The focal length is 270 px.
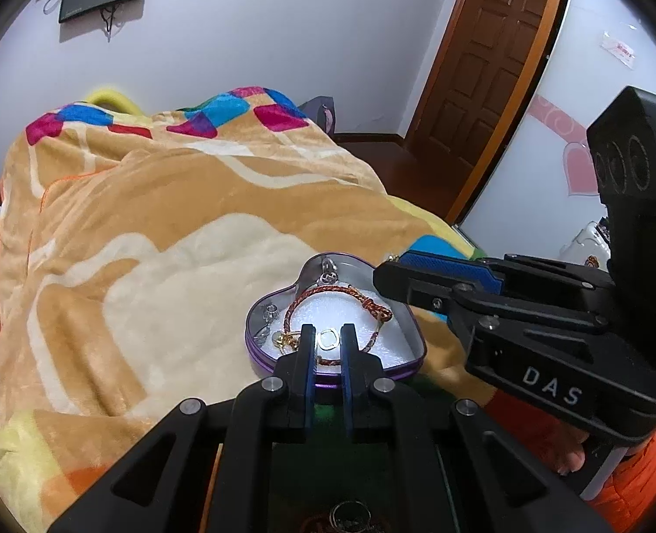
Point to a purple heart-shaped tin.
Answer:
(259, 354)

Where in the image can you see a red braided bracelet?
[332,288]

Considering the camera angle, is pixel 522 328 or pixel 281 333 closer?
pixel 522 328

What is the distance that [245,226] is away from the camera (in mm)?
222

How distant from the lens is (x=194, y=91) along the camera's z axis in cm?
97.7

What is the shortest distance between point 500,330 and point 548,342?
0.063 ft

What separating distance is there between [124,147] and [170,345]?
38.5cm

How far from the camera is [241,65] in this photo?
1003 millimetres

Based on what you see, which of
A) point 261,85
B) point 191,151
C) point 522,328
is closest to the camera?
point 522,328

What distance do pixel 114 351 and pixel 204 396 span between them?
2.78 inches

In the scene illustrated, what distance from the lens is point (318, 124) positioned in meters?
1.249

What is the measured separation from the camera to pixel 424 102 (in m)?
1.686

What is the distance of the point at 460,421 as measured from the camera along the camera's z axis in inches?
2.37

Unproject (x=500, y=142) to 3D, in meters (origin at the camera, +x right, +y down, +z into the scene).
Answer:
(0.693, -0.497, 0.828)

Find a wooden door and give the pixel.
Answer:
[490, 67]

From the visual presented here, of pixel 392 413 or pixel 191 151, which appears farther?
pixel 191 151

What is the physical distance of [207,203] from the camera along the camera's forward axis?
0.715 feet

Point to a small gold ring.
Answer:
(327, 337)

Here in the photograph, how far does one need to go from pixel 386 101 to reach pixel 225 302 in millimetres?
2031

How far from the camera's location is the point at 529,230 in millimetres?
876

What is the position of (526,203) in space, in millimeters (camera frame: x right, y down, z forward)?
(811, -258, 852)
